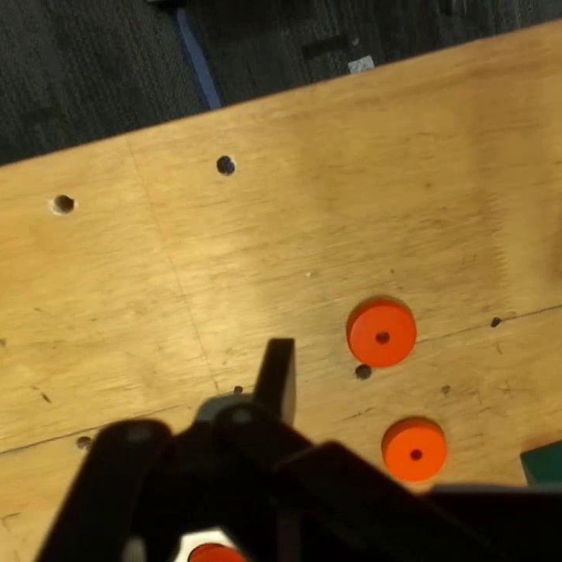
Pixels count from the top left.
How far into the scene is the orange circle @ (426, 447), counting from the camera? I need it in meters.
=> ~0.325 m
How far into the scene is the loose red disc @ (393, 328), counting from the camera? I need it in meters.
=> ~0.300 m
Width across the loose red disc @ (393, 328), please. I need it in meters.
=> ~0.037 m
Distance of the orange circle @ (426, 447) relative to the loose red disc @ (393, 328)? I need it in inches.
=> ~3.0 in
